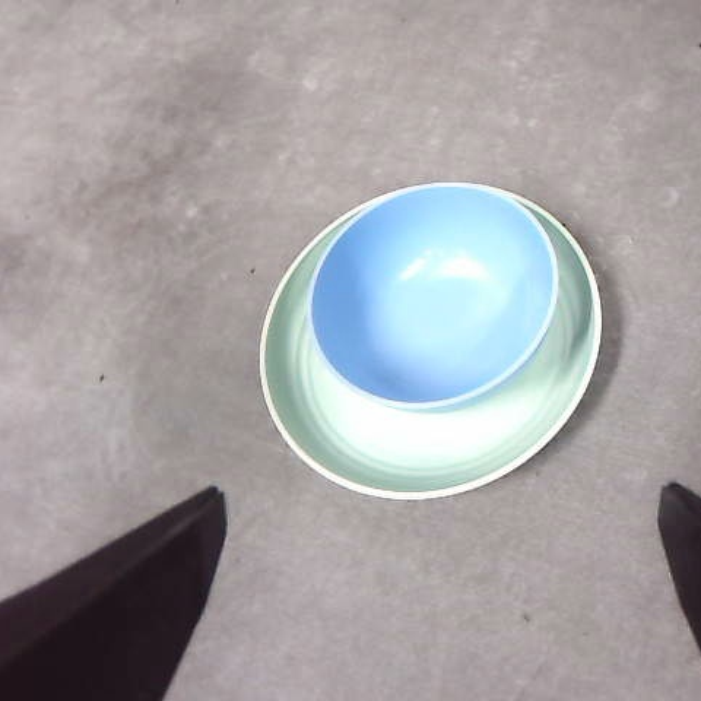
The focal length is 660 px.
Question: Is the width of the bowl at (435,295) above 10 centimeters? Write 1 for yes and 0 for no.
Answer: 1

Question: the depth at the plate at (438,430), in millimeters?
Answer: around 371 millimeters

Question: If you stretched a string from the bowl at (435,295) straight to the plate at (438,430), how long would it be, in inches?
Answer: around 3.5 inches

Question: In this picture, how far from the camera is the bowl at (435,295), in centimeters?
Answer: around 41.1 centimeters

